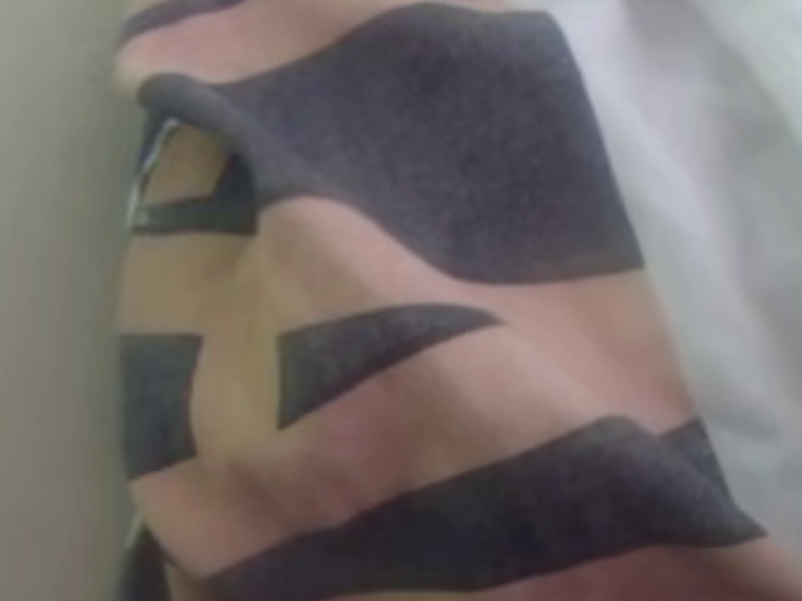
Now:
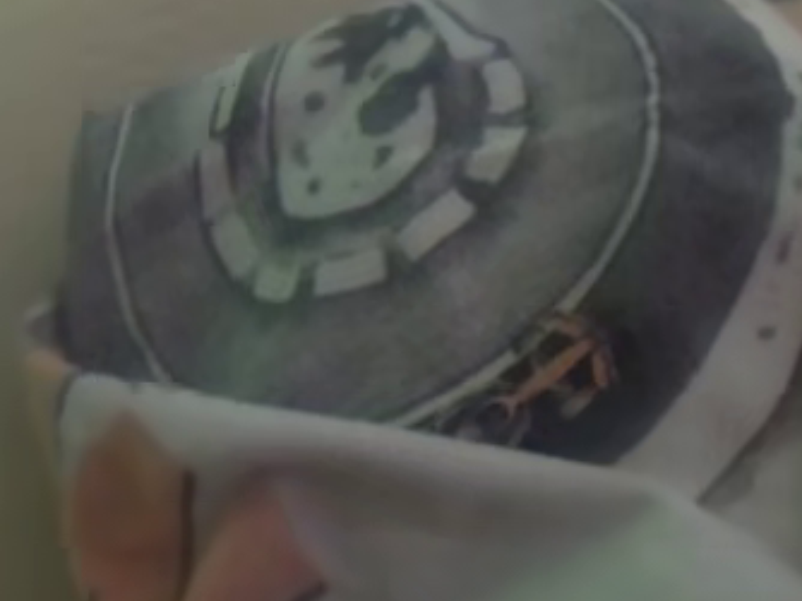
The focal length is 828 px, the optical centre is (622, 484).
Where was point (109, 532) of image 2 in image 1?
moved
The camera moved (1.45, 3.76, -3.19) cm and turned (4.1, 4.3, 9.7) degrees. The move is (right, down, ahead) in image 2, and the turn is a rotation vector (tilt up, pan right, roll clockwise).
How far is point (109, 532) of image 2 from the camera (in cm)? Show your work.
In image 1: it moved, so can't triangulate
Depth ≈ 9.3 cm
